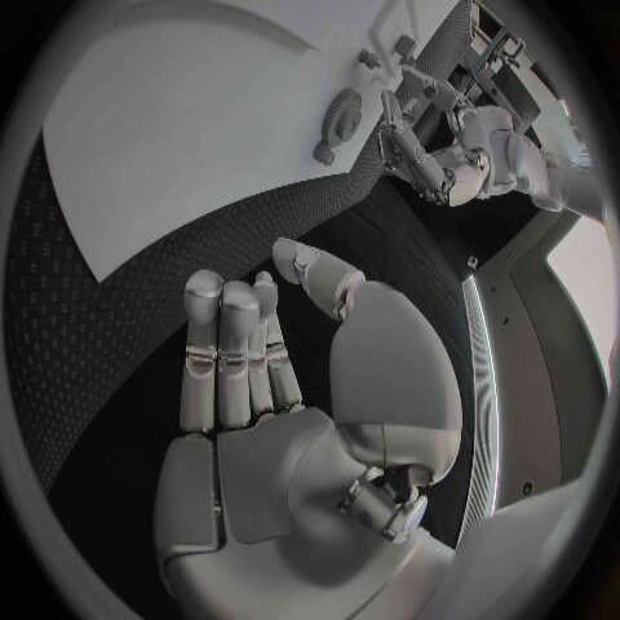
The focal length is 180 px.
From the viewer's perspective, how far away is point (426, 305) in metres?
1.335

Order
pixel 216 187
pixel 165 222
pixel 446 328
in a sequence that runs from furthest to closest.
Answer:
pixel 446 328, pixel 216 187, pixel 165 222

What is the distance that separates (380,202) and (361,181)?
1633mm

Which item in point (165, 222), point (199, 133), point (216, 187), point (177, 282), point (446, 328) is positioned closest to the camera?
point (199, 133)

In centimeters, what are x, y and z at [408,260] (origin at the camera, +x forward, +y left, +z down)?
(150.3, -98.8, -36.7)

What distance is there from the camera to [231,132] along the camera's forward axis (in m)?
0.091

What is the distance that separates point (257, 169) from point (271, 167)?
18mm

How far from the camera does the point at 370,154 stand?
346 millimetres

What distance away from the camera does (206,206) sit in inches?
4.71

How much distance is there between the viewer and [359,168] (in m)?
0.362

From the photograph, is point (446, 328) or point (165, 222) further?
point (446, 328)

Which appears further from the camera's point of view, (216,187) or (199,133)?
(216,187)

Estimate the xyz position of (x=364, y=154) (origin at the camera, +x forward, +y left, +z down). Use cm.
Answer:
(32.3, -13.0, -27.7)

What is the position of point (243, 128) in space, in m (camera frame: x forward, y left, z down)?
(0.095, 0.046, -0.103)

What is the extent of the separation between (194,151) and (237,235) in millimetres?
110

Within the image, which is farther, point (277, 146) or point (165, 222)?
point (277, 146)

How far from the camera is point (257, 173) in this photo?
141 mm

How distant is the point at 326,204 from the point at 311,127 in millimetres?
217

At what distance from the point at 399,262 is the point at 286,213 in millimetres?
1506

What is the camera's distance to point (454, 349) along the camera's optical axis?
1.246 m

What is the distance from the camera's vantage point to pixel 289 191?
0.219m

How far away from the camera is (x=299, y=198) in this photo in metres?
0.249

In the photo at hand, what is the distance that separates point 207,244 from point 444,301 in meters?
1.987
